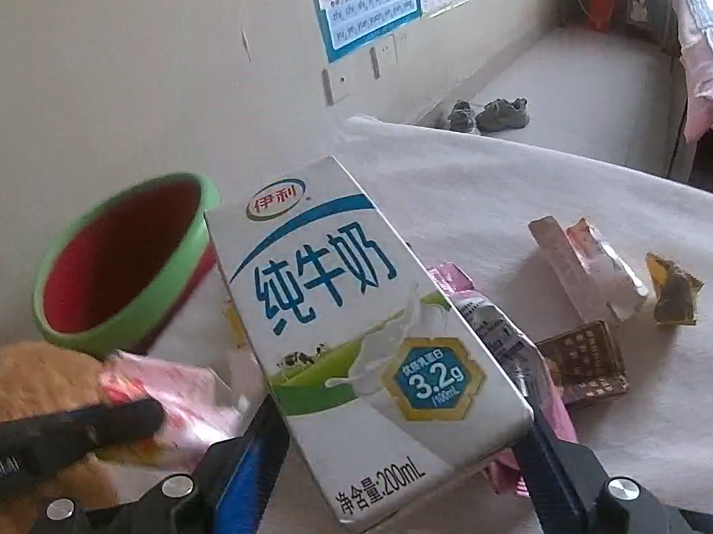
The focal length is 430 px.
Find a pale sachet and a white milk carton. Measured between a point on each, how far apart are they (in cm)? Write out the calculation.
Pale sachet: pixel (593, 267), depth ≈ 27.8 cm
White milk carton: pixel (357, 330), depth ≈ 10.5 cm
Offset in the image plane ≈ 15.1 cm
Depth offset = 27.8 − 10.5 = 17.3 cm
Straight-line distance = √(offset in the image plane² + depth offset²) = √(15.1² + 17.3²) = 23.0 cm
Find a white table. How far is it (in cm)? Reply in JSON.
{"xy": [677, 387], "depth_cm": 24.9}
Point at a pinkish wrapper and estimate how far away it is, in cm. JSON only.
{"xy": [176, 401], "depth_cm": 18.6}
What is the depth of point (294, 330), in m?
0.104
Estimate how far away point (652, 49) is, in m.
1.757
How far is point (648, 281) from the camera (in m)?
0.307
